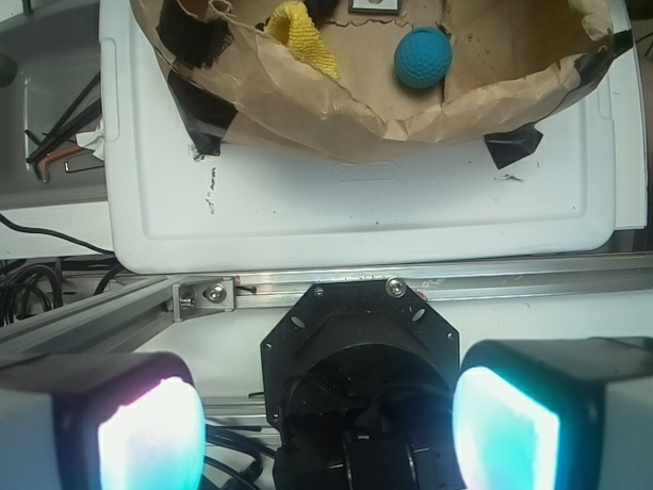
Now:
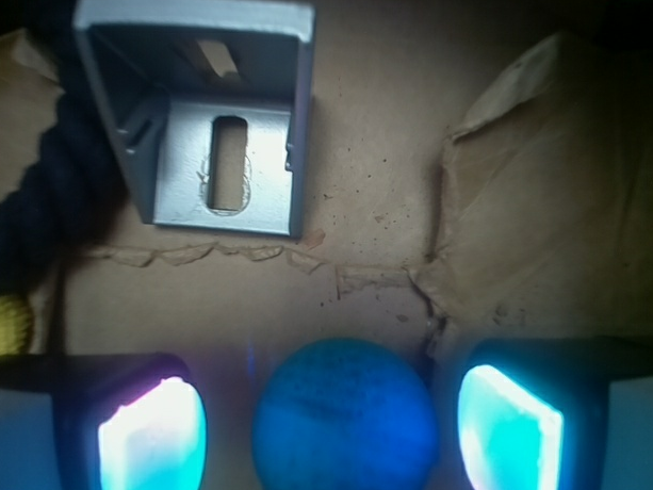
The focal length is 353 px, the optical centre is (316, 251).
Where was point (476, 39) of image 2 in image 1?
out of view
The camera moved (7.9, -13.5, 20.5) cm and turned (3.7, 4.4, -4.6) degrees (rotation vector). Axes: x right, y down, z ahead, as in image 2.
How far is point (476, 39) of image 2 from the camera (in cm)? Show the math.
In image 1: out of view, so can't triangulate
Estimated depth ≈ 9.5 cm
